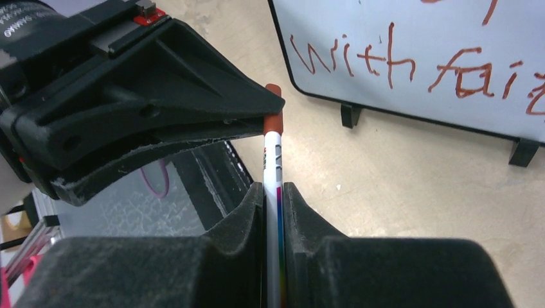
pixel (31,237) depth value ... 683 mm
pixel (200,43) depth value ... 158 mm
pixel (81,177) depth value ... 128 mm
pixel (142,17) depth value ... 146 mm
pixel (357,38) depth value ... 243 mm
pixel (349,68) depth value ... 274 mm
